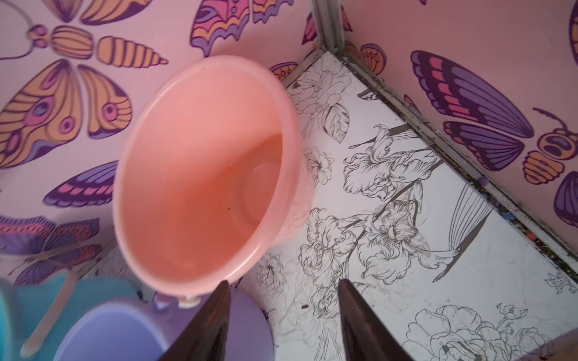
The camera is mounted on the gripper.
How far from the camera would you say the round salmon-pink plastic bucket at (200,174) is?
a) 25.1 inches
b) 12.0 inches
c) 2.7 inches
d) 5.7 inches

b)

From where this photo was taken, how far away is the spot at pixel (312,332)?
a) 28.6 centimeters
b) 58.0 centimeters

a)

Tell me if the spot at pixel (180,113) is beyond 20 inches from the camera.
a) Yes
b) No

b)

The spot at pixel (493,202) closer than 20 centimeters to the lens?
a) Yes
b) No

b)

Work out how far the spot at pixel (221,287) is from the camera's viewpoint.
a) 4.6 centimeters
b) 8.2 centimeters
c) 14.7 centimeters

b)

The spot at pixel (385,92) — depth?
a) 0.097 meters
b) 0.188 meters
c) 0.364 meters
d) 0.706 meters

c)

